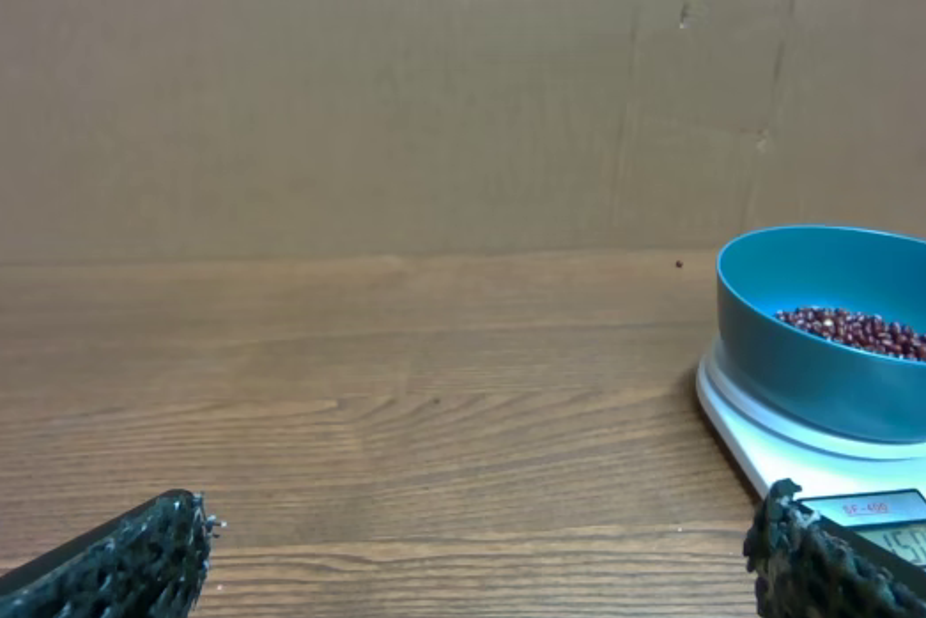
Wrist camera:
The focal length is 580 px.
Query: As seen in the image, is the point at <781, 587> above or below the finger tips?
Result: below
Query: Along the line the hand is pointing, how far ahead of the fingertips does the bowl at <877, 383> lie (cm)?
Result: 16 cm
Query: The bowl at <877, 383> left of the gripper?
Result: no
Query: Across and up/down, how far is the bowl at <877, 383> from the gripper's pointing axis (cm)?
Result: 18 cm to the right, 7 cm down
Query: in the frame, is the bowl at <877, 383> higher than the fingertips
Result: yes
